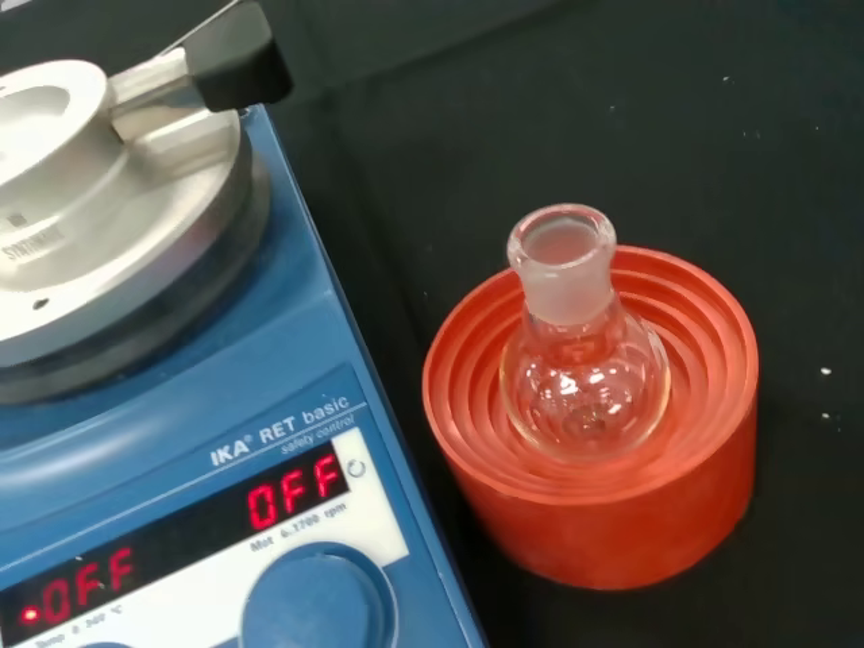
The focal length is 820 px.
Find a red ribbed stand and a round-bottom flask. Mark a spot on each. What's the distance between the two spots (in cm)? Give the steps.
Red ribbed stand: at (593, 500), depth ≈ 20.5 cm
Round-bottom flask: at (579, 355), depth ≈ 22.2 cm
Offset in the image plane ≈ 3.5 cm
Depth offset = 22.2 - 20.5 = 1.7 cm
Distance = √(offset in the image plane² + depth offset²) = √(3.5² + 1.7²) = 3.9 cm
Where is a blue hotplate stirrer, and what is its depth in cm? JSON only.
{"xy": [188, 444], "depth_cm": 24.1}
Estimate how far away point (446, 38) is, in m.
0.477
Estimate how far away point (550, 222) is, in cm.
20.8
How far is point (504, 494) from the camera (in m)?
0.214
